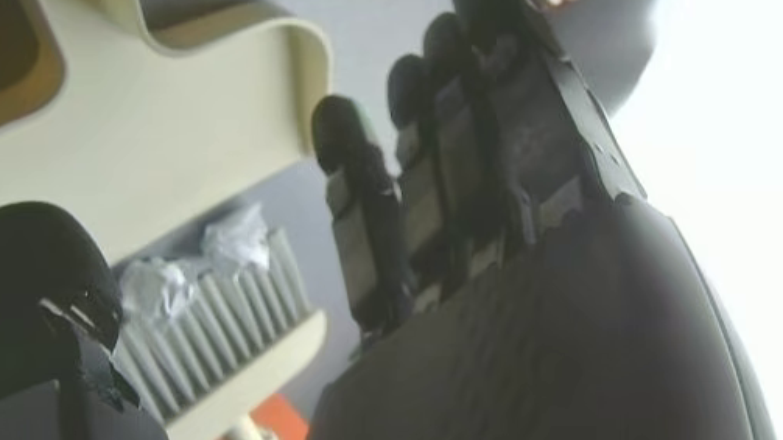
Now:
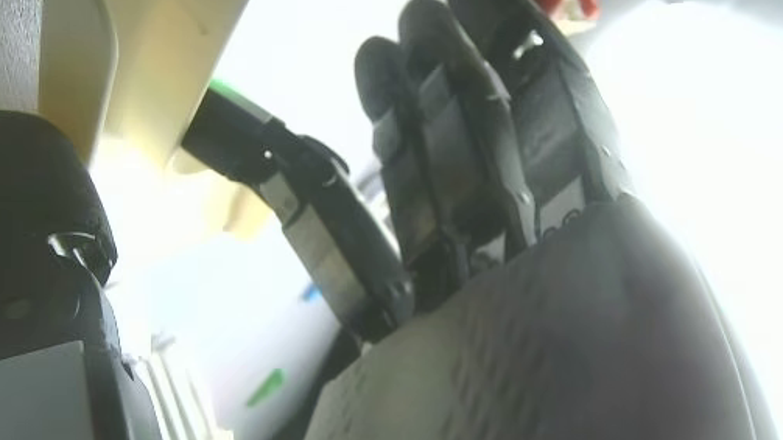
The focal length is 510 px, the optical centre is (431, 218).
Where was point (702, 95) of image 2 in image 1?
[761, 28]
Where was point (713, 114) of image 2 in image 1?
[774, 46]
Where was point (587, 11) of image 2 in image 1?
out of view
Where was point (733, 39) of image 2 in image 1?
out of view
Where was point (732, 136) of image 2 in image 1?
out of view
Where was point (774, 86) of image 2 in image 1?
out of view
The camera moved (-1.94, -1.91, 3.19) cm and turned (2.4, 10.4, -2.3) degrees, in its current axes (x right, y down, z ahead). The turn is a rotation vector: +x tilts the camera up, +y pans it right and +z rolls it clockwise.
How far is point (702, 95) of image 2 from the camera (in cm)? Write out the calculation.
Match in image 1: (761, 28)
Lens distortion: small
Without the rotation = (761, 28) rotated by (-2.4, -10.4, 2.3) degrees = (645, 78)
Shift in x = 645 − 702 = -57 px
Pixels from centre = 645 − 431 = 214 px
Depth = (focal length × move right − pixels from centre × move ahead) ÷ shift = (510 × (-1.94) − 214 × 3.19) ÷ (-57) = (-989.4 − 682.66) ÷ (-57) = -1672.06 ÷ (-57) = 29.3 cm
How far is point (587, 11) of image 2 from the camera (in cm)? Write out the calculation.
Match in image 1: out of view, so can't triangulate
Depth by eye ≈ 24.3 cm
